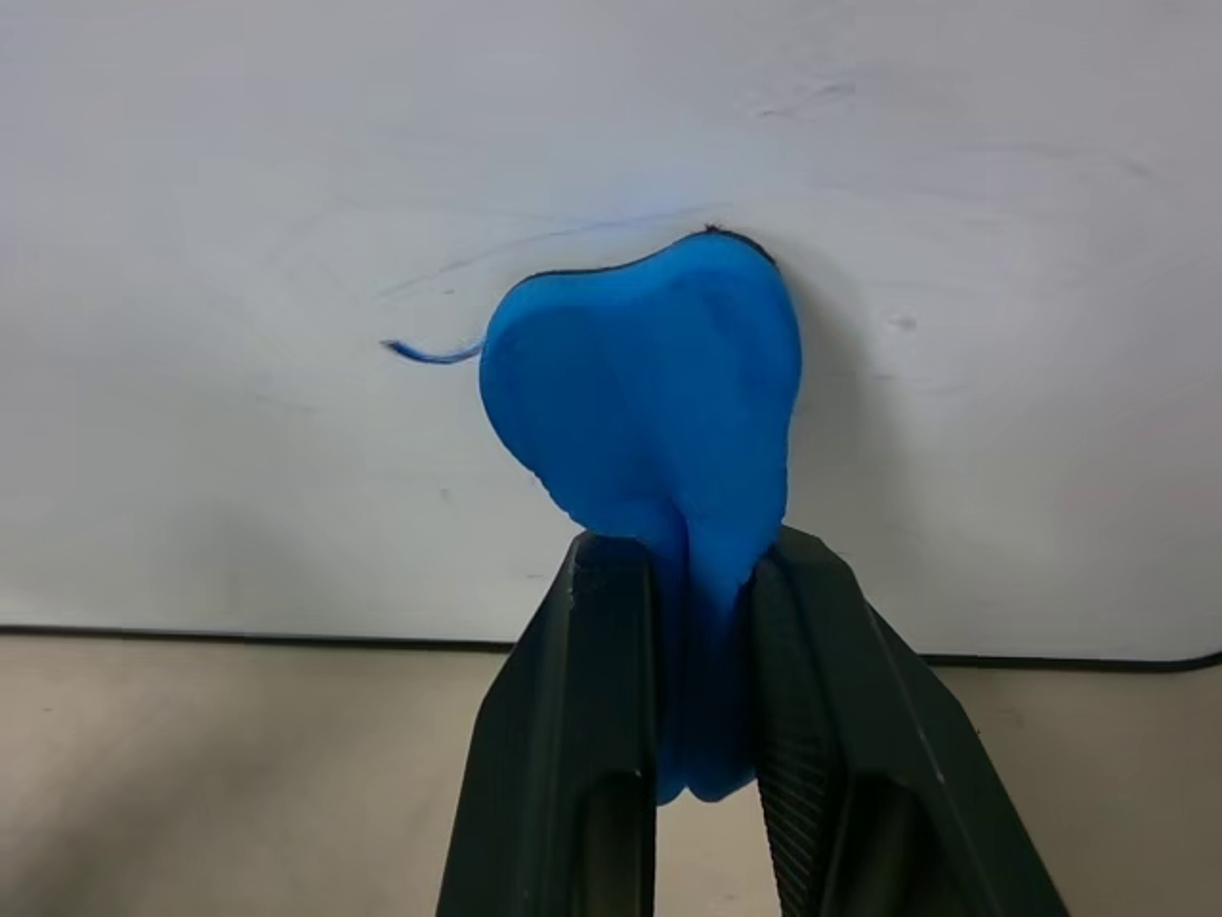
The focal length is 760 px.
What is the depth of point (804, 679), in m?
0.067
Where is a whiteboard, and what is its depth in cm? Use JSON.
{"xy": [252, 191], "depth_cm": 8.9}
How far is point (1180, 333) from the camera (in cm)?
9.1
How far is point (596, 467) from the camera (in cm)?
8.6
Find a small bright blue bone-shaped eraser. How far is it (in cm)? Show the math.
Position in the image: (638, 383)
Edges: (615, 268), (749, 778)
Apparent size = sqrt((749 - 615)^2 + (778 - 268)^2) = 527 px
True size ≈ 5.8 cm
Distance = focal length * true size / apparent size = 760 * 5.8 / 527 = 8.4 cm
